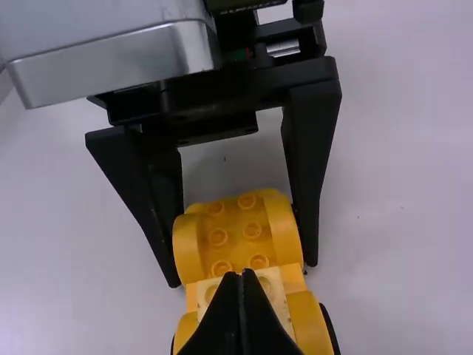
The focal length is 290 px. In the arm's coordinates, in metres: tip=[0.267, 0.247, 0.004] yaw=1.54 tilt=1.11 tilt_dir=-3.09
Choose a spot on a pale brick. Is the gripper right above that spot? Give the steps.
Pale brick: pixel (277, 284)
Where the gripper would land: (255, 318)
Error right in the picture ~ 0.012 m
Error up in the picture ~ 0.003 m
Picture right, in the arm's axes = (cos(yaw), sin(yaw)) = (cos(1.54), sin(1.54)) = (0.031, 1.000)
Picture up, in the arm's axes = (-sin(yaw), cos(yaw)) = (-1.000, 0.031)
Move = error right * picture right + error up * picture up = 0.012 * (0.031, 1.000) + 0.003 * (-1.000, 0.031) = (-0.003, 0.012) m
Target = tip + move = (0.267, 0.247) + (-0.003, 0.012) = (0.264, 0.259) m
Length of the move = sqrt((-0.003)**2 + 0.012**2) = 0.012 m
Lined up (within 0.02 m)? 0.012 < 0.02, so yes
